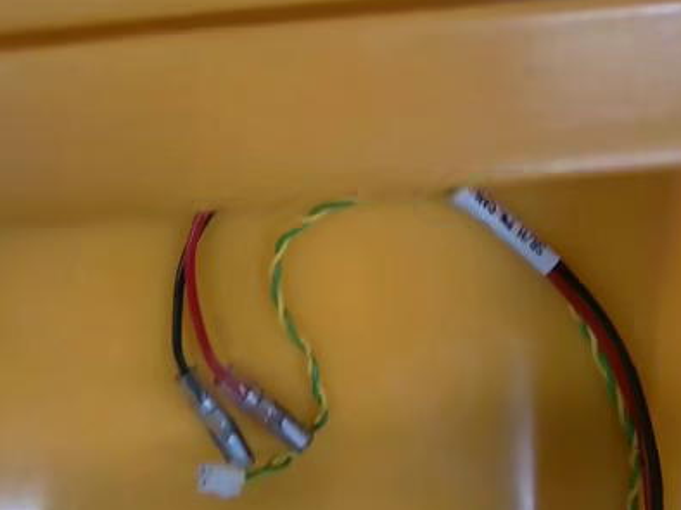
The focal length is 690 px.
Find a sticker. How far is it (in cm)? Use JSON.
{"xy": [481, 206], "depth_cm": 12.6}
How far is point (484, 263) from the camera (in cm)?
13.1
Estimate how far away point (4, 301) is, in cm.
13.0
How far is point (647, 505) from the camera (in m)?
0.143
